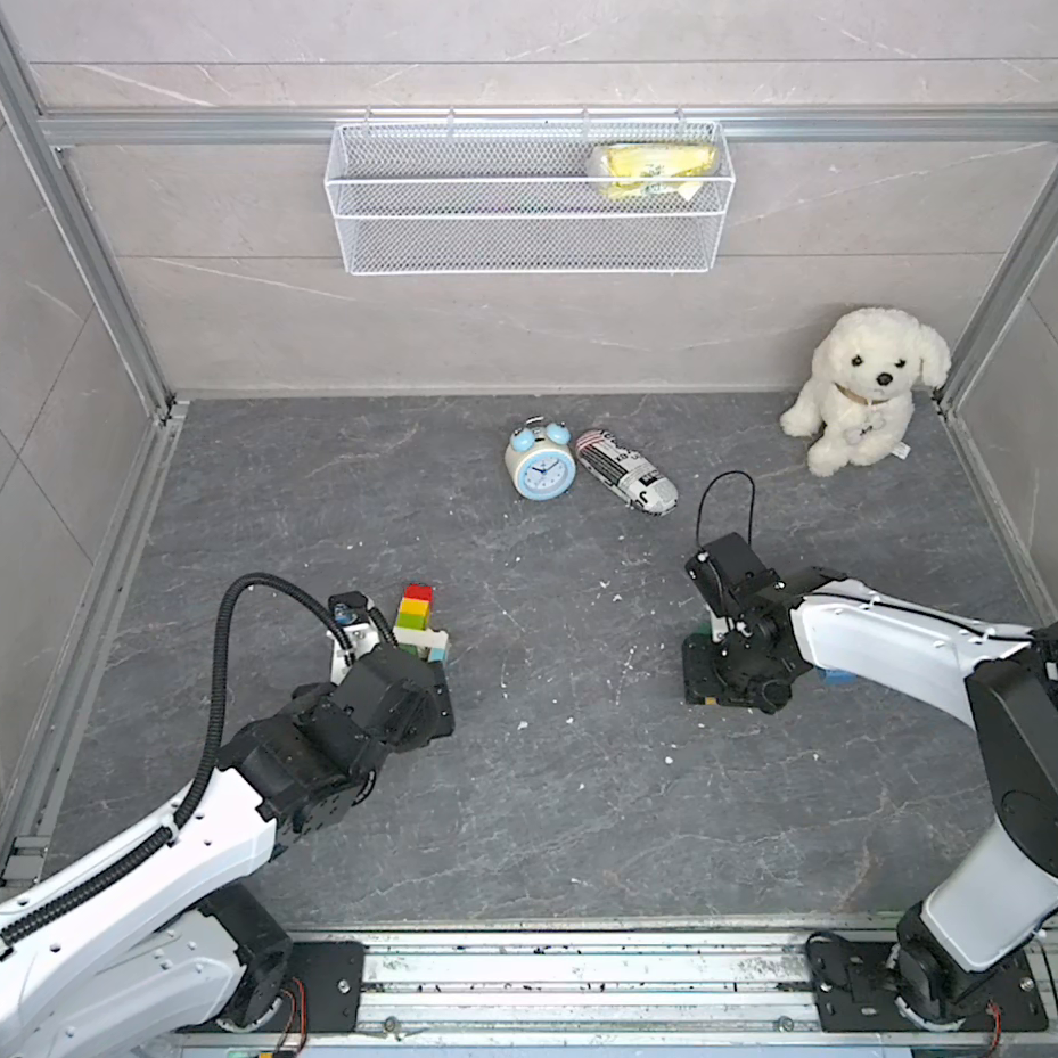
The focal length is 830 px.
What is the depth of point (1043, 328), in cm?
107.4
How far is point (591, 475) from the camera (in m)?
1.123
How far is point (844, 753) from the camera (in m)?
0.897
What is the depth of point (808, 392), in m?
1.148
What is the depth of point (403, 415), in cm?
121.5
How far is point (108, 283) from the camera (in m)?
1.081
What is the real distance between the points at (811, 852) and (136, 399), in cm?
106.2
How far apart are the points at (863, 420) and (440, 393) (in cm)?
58.8
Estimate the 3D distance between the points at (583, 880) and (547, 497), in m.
0.461
